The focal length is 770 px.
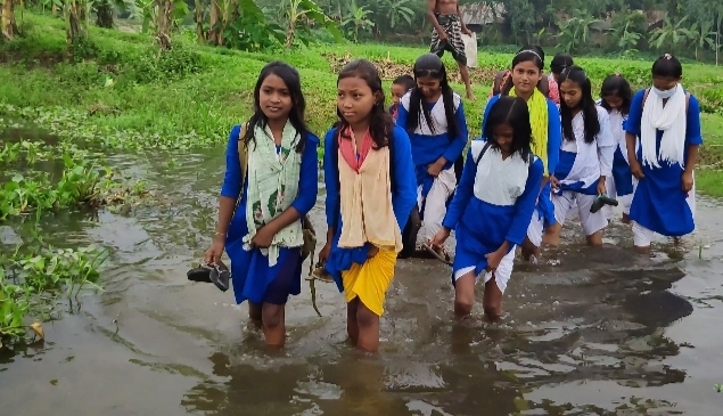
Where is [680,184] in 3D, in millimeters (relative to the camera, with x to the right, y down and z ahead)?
(2483, -183, 5848)

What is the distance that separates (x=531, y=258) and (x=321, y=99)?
20.5 feet

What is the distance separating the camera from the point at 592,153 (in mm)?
6170

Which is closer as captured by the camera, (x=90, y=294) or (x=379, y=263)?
(x=379, y=263)

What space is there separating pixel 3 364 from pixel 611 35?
3911 centimetres

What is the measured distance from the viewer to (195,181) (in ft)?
27.4

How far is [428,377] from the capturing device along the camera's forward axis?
161 inches

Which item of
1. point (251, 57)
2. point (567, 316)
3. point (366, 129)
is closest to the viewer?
point (366, 129)

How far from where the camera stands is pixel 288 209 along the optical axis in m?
3.92

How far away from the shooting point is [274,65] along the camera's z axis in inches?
148

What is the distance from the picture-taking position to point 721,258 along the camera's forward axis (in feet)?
20.3

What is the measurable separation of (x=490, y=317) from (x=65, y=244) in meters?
3.38

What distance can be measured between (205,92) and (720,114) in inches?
345

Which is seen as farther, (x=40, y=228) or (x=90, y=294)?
(x=40, y=228)

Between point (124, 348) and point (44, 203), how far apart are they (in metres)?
2.91

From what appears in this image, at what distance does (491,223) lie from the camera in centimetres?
445

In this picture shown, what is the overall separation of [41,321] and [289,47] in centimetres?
1317

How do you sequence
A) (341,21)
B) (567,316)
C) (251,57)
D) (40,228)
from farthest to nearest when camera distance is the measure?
1. (341,21)
2. (251,57)
3. (40,228)
4. (567,316)

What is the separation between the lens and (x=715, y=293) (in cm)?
538

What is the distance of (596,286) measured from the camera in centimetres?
554

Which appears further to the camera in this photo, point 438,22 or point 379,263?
point 438,22

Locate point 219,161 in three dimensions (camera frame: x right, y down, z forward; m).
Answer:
(-1.71, -0.57, 9.37)

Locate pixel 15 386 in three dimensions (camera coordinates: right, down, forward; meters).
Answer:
(-1.66, 0.85, 3.90)
